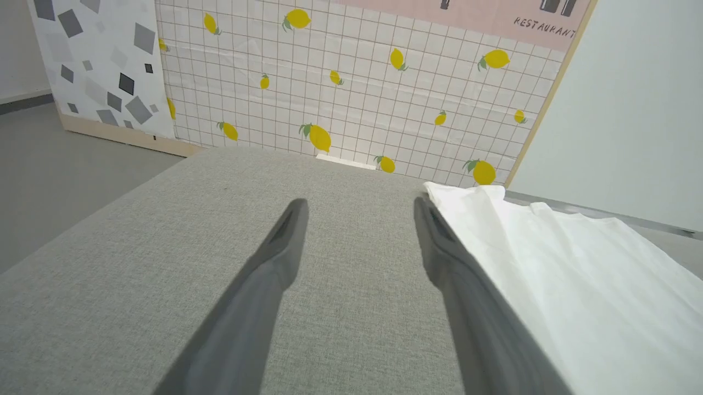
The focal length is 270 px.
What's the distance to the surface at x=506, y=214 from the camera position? Maybe 393 mm.
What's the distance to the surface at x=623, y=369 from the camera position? Maybe 207 mm.
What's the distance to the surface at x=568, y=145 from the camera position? Maybe 1024 mm.
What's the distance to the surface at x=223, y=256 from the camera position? Maybe 256 mm.
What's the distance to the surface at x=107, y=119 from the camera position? Maybe 1072 mm.
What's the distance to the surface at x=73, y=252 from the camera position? Maybe 235 mm.
